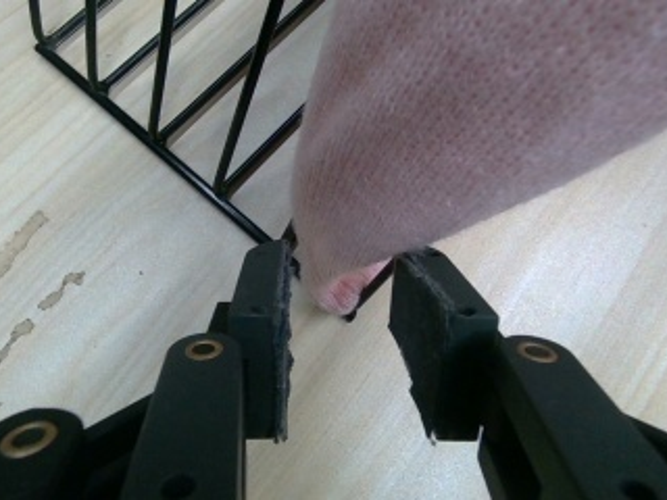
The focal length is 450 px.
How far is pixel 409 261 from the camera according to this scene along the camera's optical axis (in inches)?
3.73

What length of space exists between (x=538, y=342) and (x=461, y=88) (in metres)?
0.041

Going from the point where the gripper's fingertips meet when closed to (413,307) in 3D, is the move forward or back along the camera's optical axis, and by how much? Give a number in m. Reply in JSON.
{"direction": "back", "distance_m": 0.022}

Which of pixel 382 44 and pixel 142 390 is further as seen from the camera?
pixel 142 390

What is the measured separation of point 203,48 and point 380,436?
165mm

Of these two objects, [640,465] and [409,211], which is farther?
[409,211]

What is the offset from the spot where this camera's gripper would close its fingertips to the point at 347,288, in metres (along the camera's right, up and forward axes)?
(0.002, -0.004, 0.017)

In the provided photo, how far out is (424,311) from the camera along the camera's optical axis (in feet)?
0.284

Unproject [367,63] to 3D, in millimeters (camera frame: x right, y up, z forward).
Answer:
(5, 29, 71)

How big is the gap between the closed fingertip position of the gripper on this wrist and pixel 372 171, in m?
0.037

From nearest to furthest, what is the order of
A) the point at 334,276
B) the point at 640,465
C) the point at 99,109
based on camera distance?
the point at 640,465
the point at 334,276
the point at 99,109

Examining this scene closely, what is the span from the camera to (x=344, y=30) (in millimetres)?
72

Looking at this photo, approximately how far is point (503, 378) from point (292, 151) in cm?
12.7

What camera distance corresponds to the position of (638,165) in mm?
192

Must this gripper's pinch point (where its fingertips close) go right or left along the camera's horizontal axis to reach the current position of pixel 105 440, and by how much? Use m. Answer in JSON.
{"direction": "left", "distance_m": 0.033}

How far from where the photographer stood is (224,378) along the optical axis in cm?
6.4

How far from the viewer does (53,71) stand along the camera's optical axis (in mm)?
171

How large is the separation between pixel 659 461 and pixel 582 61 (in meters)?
0.046

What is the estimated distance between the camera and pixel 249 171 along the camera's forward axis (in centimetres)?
16.9

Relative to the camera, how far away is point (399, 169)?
0.262ft

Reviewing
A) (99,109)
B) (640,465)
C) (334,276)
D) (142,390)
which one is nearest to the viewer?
(640,465)

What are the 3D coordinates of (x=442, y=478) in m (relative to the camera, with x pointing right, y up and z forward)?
(0.036, -0.077, 0.154)

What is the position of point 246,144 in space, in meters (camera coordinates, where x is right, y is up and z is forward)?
(-0.034, 0.041, 0.173)

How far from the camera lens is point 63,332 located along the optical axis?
14.8 cm

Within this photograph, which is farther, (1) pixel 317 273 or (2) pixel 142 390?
(2) pixel 142 390

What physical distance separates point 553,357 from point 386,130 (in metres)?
0.044

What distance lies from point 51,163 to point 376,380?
144mm
